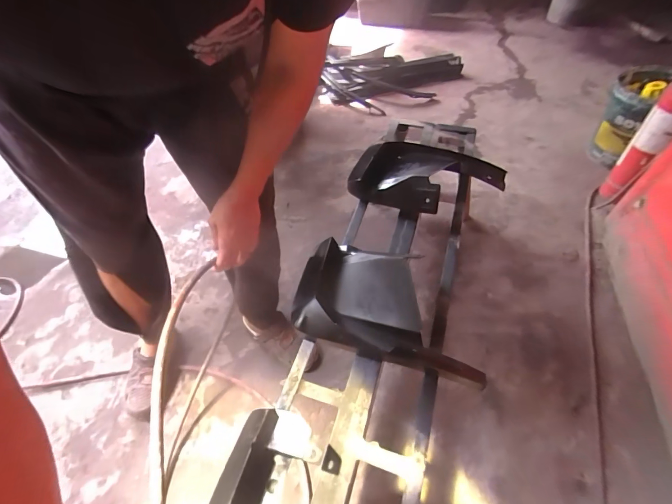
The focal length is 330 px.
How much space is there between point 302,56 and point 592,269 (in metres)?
1.14

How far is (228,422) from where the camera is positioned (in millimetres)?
883

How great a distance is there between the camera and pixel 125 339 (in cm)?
102.0

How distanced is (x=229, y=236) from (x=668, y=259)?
1123 mm

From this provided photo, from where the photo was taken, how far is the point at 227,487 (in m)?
0.48

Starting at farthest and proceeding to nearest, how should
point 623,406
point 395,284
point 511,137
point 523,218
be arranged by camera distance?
point 511,137 → point 523,218 → point 623,406 → point 395,284

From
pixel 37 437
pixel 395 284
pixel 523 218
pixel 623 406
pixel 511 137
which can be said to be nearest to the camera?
pixel 37 437

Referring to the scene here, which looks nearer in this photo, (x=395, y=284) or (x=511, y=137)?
(x=395, y=284)

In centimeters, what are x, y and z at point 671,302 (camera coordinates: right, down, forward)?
(87.9, 13.2, 87.0)

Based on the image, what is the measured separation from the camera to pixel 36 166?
51.0 centimetres

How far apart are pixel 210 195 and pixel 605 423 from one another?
110.5cm

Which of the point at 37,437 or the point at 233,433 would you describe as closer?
the point at 37,437

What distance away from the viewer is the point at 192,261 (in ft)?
3.94

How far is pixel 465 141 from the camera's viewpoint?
0.99 meters

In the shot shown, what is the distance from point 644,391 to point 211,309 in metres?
1.21

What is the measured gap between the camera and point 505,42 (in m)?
2.17

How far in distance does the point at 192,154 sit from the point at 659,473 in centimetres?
121.9

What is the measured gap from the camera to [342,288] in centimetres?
69.9

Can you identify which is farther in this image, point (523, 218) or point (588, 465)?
point (523, 218)

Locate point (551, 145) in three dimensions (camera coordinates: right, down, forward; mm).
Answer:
(962, -477, 1480)

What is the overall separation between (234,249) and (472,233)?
3.018 ft

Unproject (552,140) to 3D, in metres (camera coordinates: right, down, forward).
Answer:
(0.972, -0.500, 1.489)

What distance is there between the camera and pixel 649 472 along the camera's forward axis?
0.76 m
